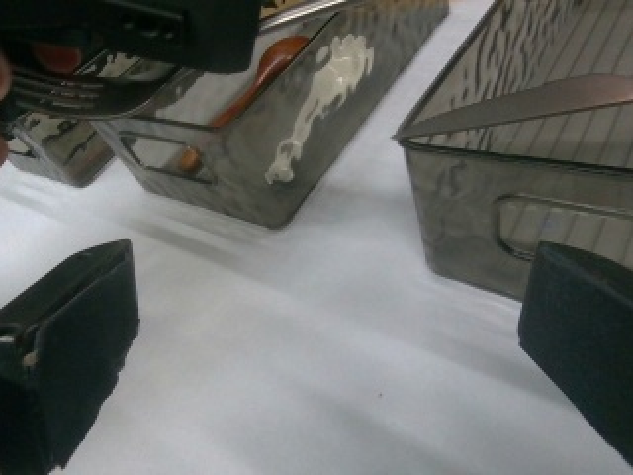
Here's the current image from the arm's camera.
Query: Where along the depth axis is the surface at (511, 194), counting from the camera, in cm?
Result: About 14.1 cm.
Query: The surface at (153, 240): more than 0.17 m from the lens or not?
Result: yes
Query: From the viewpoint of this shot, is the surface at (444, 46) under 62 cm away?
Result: yes
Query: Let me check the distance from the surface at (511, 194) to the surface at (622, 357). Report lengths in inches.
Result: Just about 3.2 in.
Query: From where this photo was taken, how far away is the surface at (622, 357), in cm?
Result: Close to 6.8 cm.
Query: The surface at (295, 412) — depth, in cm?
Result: The depth is 18.1 cm.
